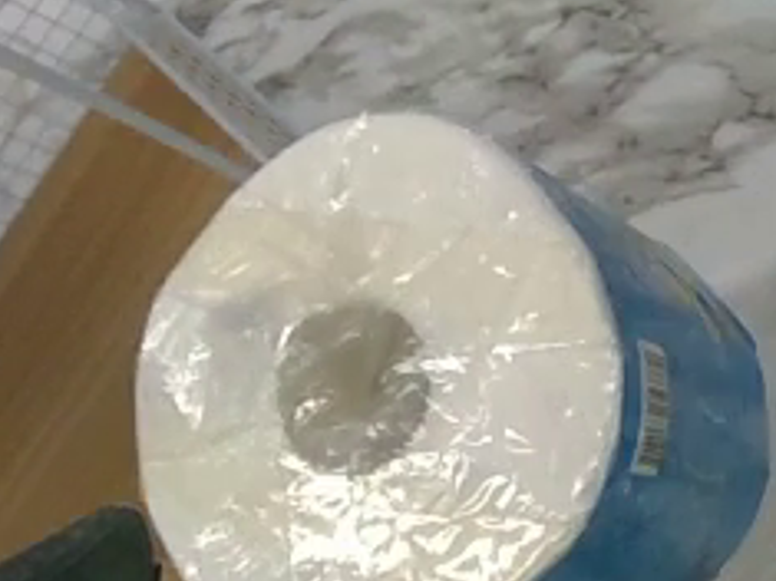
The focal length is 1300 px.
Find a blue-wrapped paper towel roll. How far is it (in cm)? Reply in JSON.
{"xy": [457, 420], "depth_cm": 24.0}
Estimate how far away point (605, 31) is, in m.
0.487
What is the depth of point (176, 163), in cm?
54.2
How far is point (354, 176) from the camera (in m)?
0.258
